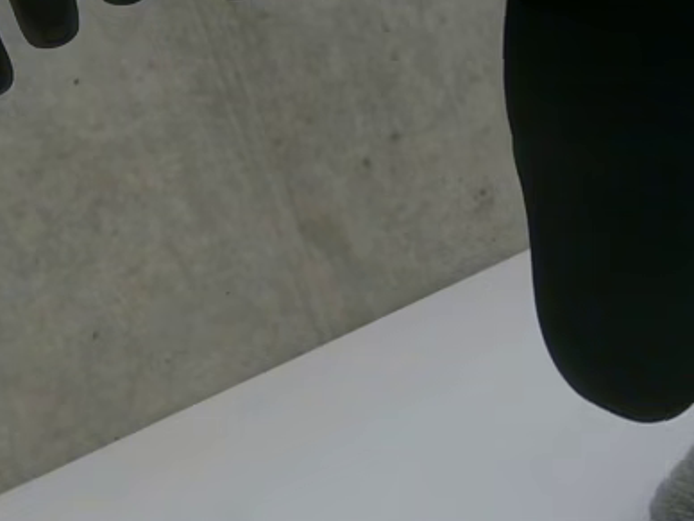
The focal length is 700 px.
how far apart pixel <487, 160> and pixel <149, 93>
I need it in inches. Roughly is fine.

14in

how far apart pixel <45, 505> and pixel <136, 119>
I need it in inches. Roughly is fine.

14in

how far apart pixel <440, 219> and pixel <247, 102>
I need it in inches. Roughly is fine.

9in

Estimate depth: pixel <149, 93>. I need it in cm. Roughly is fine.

62cm

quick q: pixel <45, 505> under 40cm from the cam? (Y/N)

N

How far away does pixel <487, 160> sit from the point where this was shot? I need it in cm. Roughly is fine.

76cm

